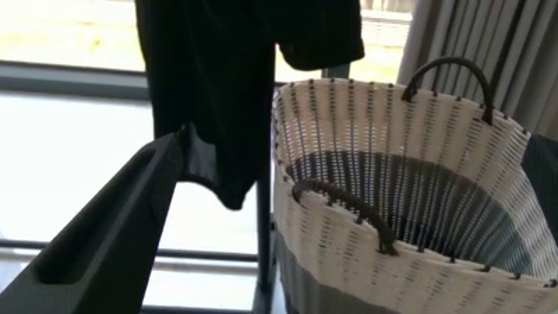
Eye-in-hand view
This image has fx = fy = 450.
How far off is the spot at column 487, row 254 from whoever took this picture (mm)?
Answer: 924 millimetres
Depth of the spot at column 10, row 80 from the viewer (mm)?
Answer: 1822 millimetres
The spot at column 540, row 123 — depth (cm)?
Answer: 129 centimetres
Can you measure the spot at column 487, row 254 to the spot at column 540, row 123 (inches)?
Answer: 23 inches
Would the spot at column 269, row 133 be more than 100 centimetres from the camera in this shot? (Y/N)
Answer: N
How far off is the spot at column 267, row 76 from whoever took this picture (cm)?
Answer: 70 centimetres
